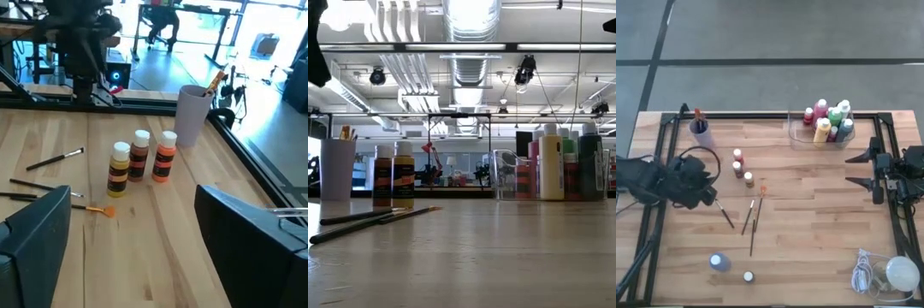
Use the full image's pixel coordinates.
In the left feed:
- which nearer the pale purple cup seen at (191, 116) vs the wooden desk seen at (139, 248): the wooden desk
- the pale purple cup seen at (191, 116) width estimate: 65 mm
- the pale purple cup seen at (191, 116) long side: 144 mm
- Distance (the pale purple cup seen at (191, 116), the wooden desk seen at (139, 248)): 337 mm
